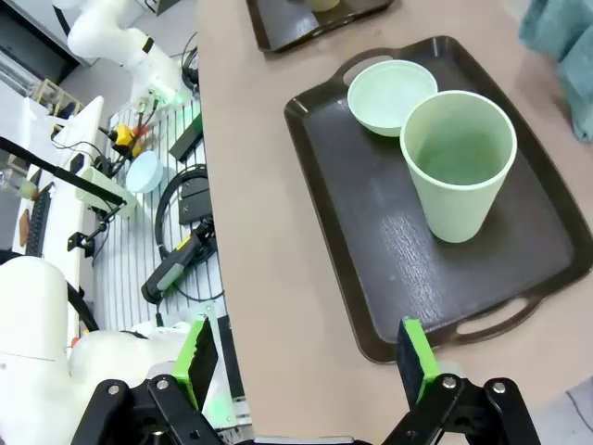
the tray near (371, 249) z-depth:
38.0cm
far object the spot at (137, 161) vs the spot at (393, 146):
The spot at (137, 161)
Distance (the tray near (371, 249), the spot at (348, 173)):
10.5cm
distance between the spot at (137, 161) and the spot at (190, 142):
15.4cm
